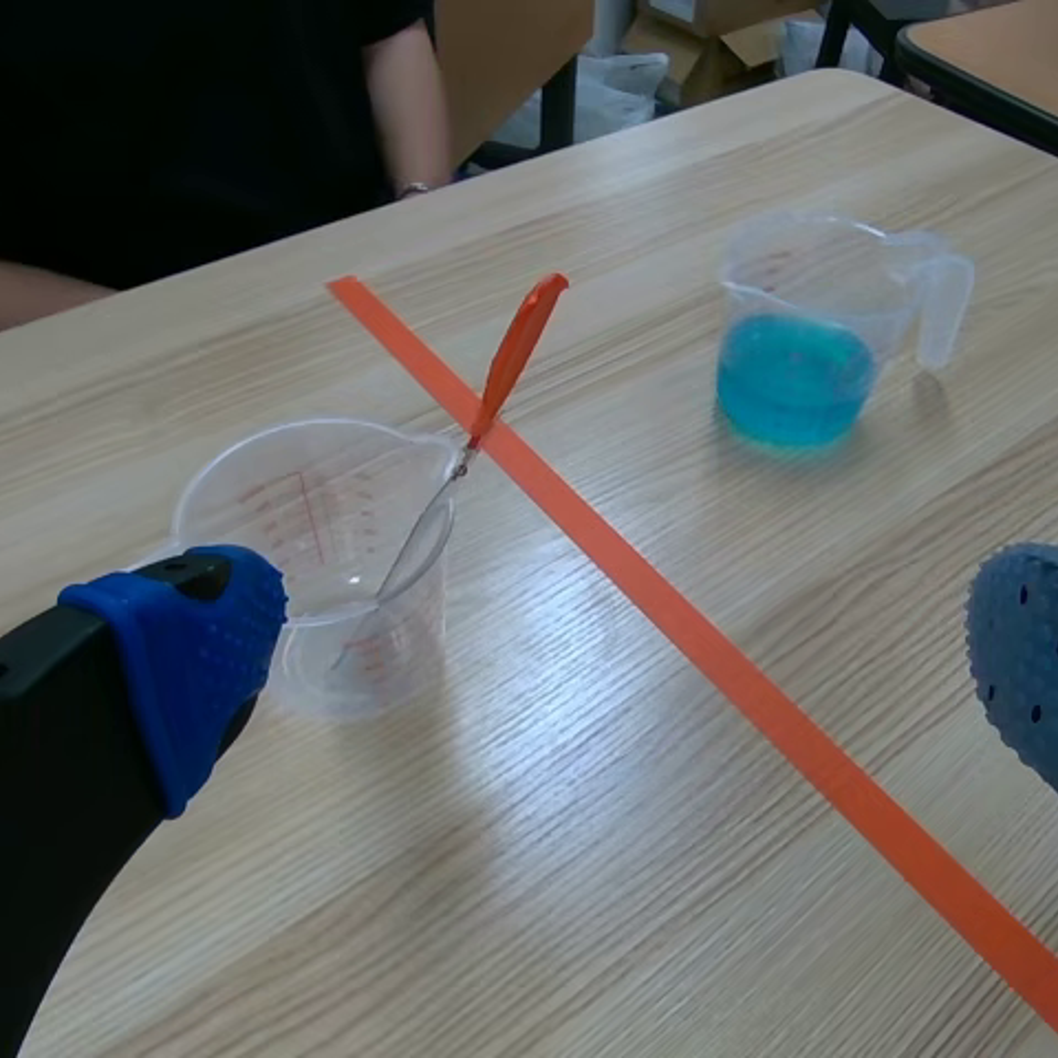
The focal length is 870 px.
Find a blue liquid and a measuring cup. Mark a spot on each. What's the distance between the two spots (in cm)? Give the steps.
Blue liquid: pixel (794, 375), depth ≈ 40.2 cm
Measuring cup: pixel (827, 292), depth ≈ 45.1 cm
Difference across the image ≈ 6.2 cm
Depth difference = 45.1 - 40.2 = 4.9 cm
Distance = √(difference across the image² + depth difference²) = √(6.2² + 4.9²) = 7.9 cm
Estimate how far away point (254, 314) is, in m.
0.504
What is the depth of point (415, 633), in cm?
31.0
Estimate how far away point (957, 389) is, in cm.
48.0
